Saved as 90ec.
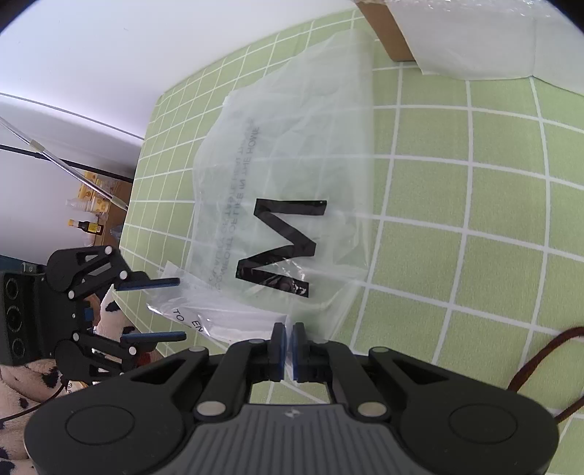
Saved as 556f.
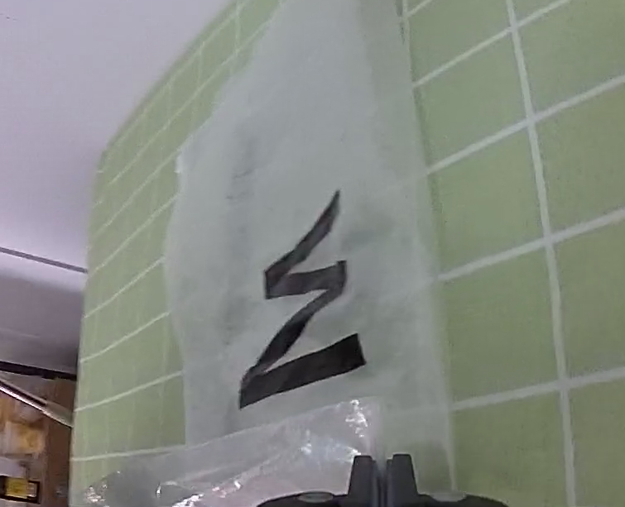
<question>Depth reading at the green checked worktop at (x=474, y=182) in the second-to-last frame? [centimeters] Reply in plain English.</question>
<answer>It's 13.3 cm away.</answer>
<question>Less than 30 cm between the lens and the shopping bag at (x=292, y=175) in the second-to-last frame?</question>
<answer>Yep.</answer>
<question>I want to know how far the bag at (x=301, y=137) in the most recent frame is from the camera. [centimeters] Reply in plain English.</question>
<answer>About 28.6 cm.</answer>
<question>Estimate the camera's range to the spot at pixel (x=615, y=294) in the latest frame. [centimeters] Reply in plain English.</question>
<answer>The camera is 15.9 cm from the spot at pixel (x=615, y=294) in the latest frame.</answer>
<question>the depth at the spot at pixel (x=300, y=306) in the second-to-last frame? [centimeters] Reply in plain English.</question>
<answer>Roughly 18.5 cm.</answer>
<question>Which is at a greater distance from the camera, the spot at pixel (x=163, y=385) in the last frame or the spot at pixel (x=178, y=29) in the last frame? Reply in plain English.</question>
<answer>Probably the spot at pixel (x=178, y=29) in the last frame.</answer>
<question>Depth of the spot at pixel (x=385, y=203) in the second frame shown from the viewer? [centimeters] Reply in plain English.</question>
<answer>Approximately 23.3 cm.</answer>
